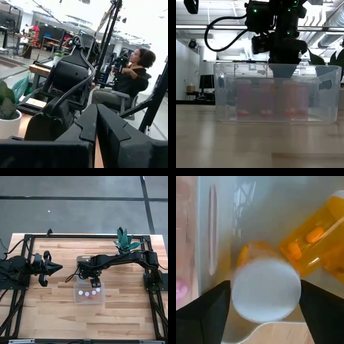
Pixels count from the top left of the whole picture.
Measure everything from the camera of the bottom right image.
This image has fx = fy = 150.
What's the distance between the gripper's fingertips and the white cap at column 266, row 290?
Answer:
2.1cm
